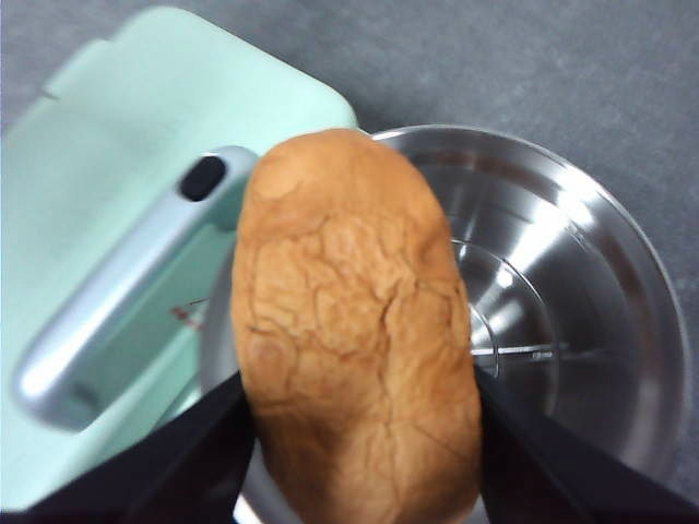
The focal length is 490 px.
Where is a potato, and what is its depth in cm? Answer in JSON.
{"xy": [355, 340], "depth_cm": 8.8}
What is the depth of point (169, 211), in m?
0.199
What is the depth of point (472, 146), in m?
0.179
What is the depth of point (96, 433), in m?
0.214
